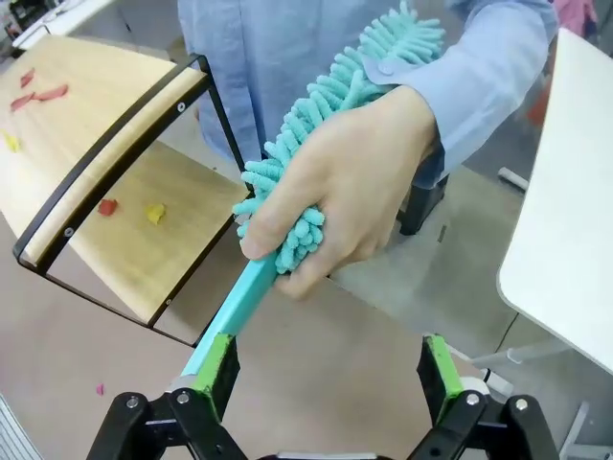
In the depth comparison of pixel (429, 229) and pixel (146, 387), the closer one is pixel (146, 387).
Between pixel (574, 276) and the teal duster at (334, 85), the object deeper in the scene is pixel (574, 276).
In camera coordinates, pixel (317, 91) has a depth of 22.6 cm.
